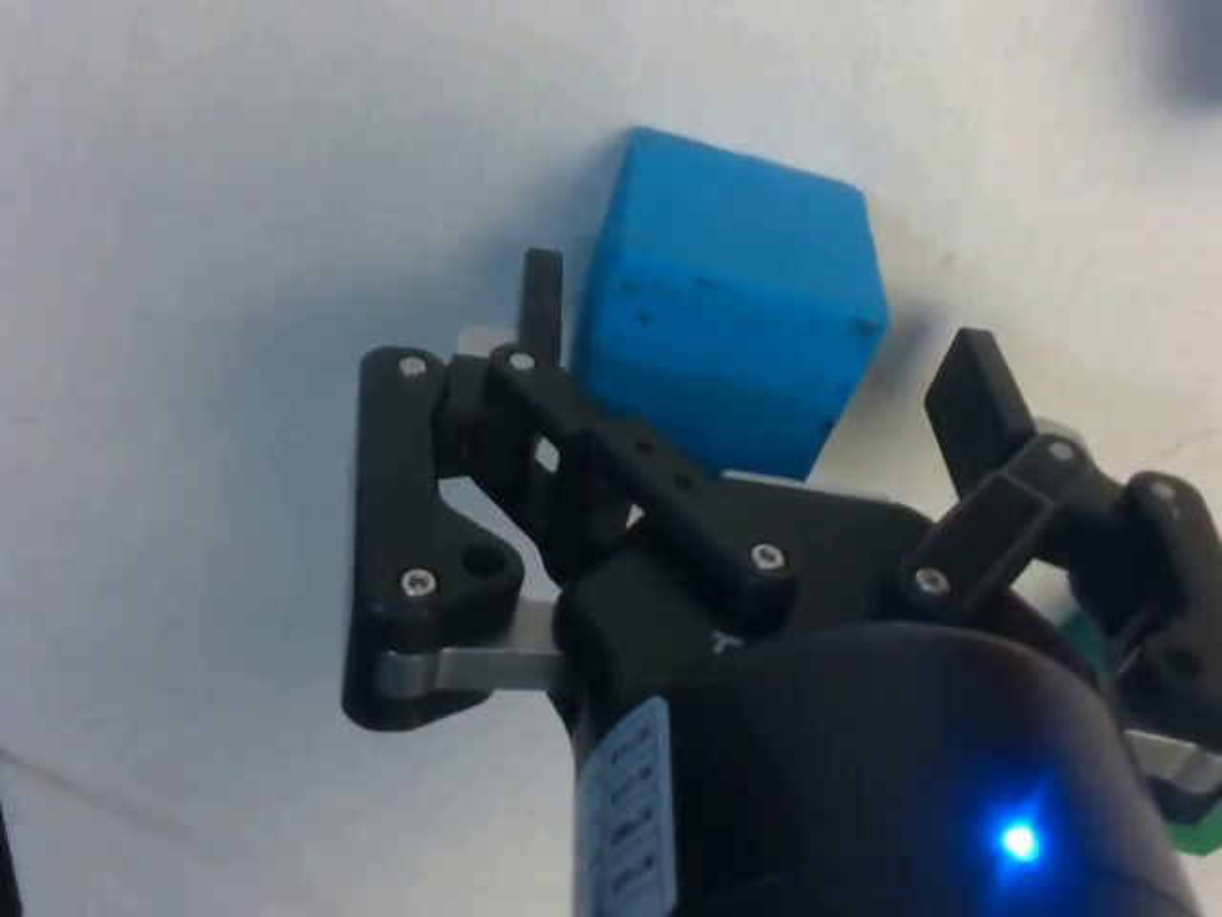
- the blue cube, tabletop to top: 5.1 cm.
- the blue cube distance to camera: 20.5 cm.
